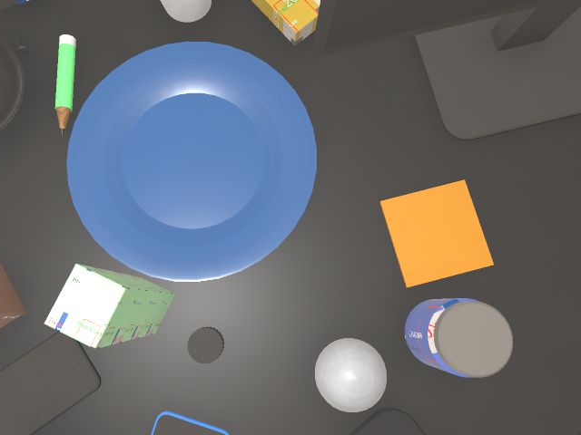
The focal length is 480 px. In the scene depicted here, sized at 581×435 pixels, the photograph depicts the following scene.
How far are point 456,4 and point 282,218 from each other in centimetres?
24.8

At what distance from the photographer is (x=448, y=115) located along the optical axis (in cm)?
53.5

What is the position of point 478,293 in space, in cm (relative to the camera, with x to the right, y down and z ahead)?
(19.5, 7.9, 51.2)

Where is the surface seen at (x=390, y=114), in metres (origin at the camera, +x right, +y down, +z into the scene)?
(0.111, -0.115, 0.543)

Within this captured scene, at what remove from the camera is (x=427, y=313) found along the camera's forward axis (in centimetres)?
44.8

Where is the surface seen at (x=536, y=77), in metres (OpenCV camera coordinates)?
(0.270, -0.155, 0.549)

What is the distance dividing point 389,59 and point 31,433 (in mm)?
545

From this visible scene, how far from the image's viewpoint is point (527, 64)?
551 millimetres

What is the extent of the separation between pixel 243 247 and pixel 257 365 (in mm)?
120

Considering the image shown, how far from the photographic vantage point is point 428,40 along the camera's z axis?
0.551 m

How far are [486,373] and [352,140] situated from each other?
0.267 metres

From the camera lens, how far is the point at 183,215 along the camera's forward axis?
0.507 meters

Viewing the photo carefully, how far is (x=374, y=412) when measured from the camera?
0.483 meters

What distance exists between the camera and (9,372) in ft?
1.525

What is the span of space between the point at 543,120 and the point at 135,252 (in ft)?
1.507

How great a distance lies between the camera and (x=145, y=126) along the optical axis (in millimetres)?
522

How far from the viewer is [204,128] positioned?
52.5cm
